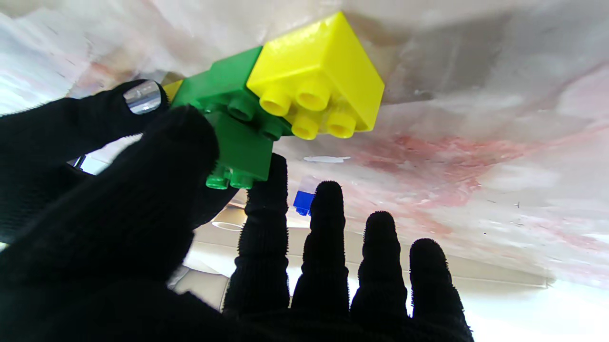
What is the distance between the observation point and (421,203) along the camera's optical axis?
0.707ft

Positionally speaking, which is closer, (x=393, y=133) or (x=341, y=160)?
(x=393, y=133)

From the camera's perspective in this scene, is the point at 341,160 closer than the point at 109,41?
No

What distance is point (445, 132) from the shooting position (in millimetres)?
115

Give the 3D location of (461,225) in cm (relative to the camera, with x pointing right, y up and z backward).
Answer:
(14.4, -4.7, -24.3)

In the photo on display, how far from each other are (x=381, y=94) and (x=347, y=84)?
23 millimetres

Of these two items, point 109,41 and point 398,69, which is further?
point 109,41

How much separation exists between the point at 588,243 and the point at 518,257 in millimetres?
129

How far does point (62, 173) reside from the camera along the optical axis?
0.12 meters

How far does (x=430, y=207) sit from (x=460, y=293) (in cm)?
26.0

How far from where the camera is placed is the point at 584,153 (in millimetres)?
99

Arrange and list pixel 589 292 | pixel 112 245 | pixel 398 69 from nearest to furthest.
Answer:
pixel 112 245 < pixel 398 69 < pixel 589 292

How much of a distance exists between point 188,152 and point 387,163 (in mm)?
123

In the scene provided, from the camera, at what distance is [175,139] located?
0.226ft

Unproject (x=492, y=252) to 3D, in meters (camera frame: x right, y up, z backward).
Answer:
(0.226, -0.095, -0.316)

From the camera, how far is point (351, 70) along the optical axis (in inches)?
3.05

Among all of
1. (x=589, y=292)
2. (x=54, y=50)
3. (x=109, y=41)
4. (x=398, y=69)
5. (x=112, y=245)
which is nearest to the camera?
(x=112, y=245)

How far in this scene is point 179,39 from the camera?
10.6 cm

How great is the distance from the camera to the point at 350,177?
0.20 m

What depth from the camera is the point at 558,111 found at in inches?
3.36

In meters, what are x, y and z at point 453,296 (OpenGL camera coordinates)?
(0.067, -0.056, -0.119)

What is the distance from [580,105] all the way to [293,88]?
91 millimetres

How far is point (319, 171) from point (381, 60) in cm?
13.2
